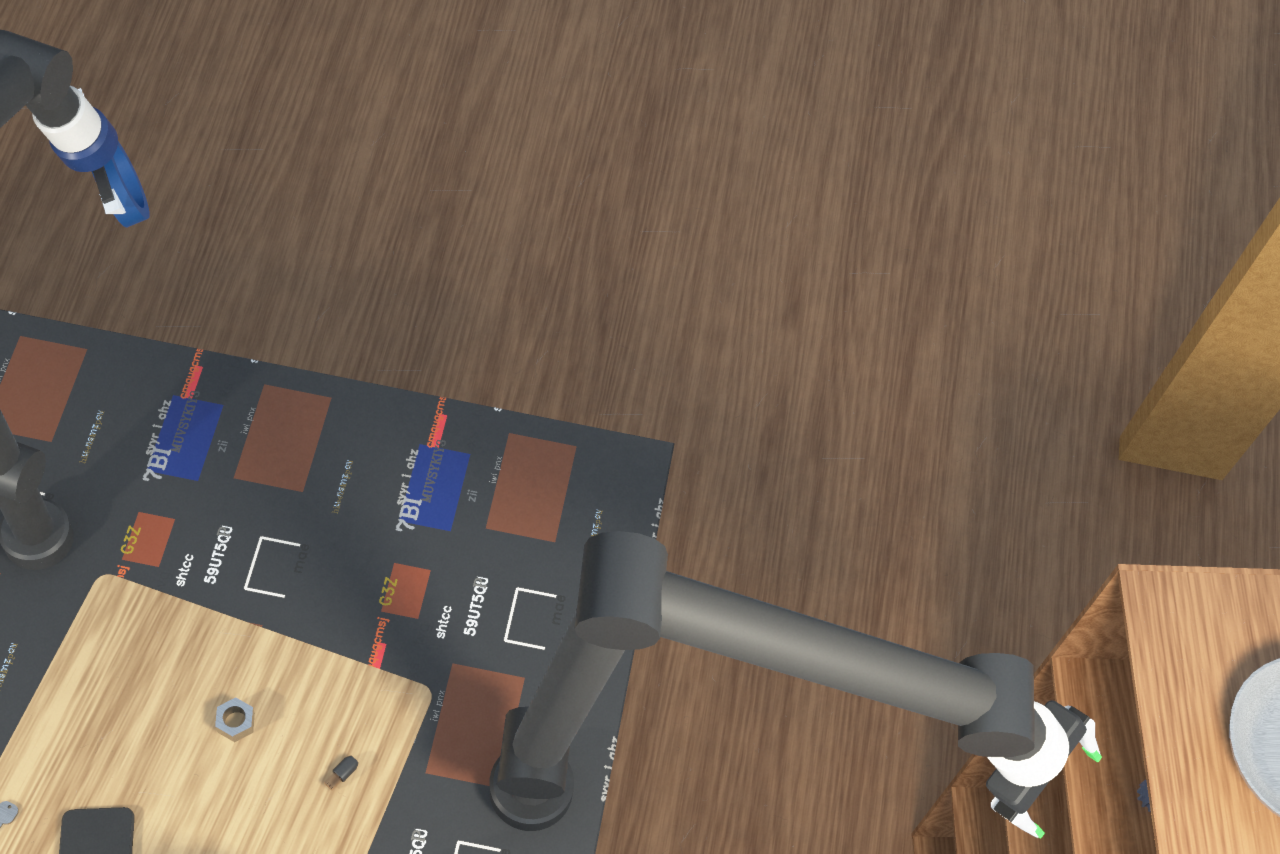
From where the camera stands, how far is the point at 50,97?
5.639 ft

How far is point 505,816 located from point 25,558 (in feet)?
2.006

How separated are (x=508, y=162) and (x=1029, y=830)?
75.85 inches

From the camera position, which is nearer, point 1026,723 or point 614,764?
point 1026,723

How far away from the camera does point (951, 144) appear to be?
3.486m

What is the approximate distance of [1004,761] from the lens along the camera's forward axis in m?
1.704

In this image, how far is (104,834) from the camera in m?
1.908

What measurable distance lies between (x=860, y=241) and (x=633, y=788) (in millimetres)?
1133

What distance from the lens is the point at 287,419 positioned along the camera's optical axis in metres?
2.170

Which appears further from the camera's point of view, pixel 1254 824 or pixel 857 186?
pixel 857 186

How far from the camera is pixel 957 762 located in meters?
2.890

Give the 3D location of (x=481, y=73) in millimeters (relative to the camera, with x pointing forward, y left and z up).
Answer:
(3472, 304, 677)

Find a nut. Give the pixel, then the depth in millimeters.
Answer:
(231, 709), 1980 millimeters

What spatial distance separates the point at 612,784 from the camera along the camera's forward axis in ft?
9.270

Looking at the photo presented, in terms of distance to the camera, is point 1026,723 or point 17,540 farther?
point 17,540

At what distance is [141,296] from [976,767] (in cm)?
164.8

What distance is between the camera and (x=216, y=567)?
2.071 metres

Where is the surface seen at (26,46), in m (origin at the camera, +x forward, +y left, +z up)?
(1.700, 0.575, 0.357)
